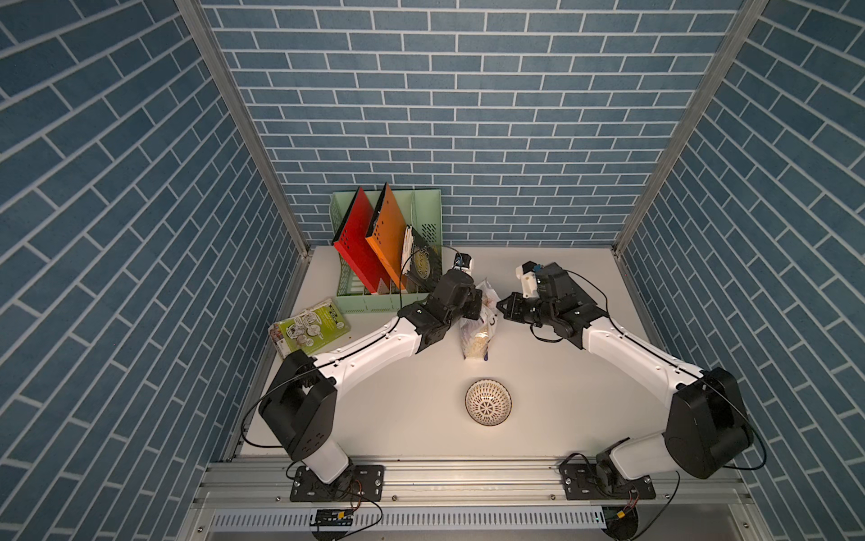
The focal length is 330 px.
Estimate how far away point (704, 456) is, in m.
0.427
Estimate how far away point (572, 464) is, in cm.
77.2
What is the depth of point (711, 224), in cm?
84.5
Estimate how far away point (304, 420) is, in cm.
43.4
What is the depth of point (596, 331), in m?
0.587
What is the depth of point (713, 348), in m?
0.839
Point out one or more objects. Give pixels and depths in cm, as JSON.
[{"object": "red perforated divider", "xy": [349, 237], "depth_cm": 86.5}, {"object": "mint green file crate", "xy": [420, 209], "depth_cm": 105.6}]
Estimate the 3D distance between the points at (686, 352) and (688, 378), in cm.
57.6
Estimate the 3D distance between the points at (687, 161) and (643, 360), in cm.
72.5
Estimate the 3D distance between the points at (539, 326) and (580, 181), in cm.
55.9
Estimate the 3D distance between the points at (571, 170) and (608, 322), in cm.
59.8
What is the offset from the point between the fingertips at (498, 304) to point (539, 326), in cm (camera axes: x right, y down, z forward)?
7.8, 3.9, -11.3
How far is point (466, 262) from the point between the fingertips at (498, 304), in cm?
19.0
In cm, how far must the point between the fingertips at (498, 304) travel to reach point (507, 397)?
23.4
